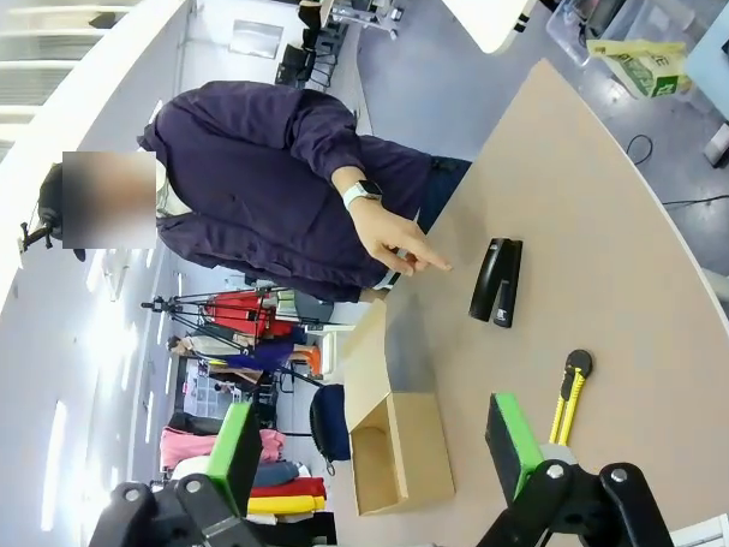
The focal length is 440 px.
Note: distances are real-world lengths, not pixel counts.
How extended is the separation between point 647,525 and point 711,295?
33.5 centimetres

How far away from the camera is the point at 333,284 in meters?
0.991

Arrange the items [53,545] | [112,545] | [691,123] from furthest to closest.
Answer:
[53,545] > [691,123] > [112,545]

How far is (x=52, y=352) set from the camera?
285.5cm

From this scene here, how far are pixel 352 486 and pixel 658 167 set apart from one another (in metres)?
1.263

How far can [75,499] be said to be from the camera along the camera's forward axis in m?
3.078

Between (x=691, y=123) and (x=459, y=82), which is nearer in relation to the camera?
(x=691, y=123)

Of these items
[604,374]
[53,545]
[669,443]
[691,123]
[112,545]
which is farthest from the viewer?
[53,545]

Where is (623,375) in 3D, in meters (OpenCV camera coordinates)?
(0.262, 0.102, 0.377)

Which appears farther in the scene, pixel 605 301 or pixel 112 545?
pixel 605 301

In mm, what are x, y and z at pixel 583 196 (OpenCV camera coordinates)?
(255, -91, 458)

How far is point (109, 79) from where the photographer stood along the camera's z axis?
115.32 inches

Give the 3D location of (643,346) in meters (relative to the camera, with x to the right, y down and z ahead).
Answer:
(0.272, 0.070, 0.360)

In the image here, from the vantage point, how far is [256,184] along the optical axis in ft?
2.729

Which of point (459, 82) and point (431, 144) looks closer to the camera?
point (459, 82)

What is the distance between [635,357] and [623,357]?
0.052ft

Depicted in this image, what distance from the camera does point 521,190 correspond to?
56.9 centimetres

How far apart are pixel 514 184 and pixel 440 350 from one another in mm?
311

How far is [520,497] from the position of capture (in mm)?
85

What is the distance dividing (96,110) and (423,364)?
3.314m

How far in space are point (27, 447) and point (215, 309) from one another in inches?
104.43

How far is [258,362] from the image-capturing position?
494.6 cm

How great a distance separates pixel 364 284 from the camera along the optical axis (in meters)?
0.987
